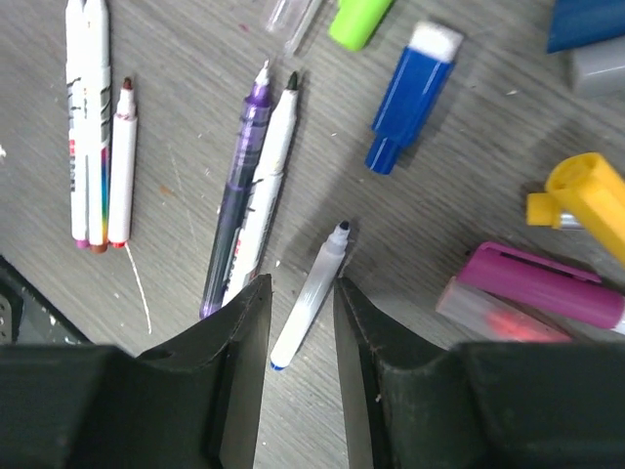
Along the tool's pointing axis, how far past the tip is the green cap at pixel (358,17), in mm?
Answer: 29 millimetres or so.
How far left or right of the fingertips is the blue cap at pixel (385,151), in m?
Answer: 0.025 metres right or so.
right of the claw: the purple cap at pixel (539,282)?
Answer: yep
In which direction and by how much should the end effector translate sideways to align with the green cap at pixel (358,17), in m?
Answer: I'd say 0.016 metres right.
